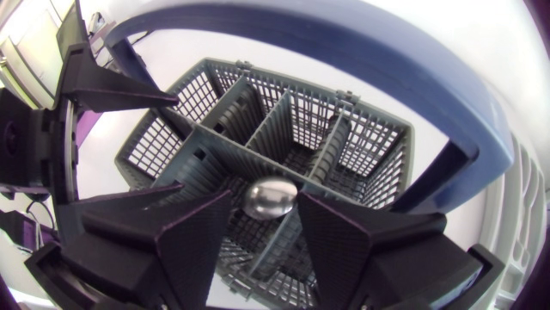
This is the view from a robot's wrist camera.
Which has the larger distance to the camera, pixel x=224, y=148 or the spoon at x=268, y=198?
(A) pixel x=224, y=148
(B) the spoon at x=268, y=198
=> (A) pixel x=224, y=148
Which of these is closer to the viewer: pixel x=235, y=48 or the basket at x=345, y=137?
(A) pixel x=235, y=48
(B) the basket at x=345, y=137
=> (B) the basket at x=345, y=137
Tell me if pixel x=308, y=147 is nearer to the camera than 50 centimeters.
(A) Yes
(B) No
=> (A) Yes
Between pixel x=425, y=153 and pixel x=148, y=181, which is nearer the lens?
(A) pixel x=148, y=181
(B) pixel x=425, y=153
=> (A) pixel x=148, y=181
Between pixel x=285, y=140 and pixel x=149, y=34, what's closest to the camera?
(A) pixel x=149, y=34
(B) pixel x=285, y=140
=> (B) pixel x=285, y=140
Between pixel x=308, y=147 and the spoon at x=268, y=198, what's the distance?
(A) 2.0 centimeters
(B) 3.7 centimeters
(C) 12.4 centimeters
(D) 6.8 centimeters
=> (C) 12.4 centimeters
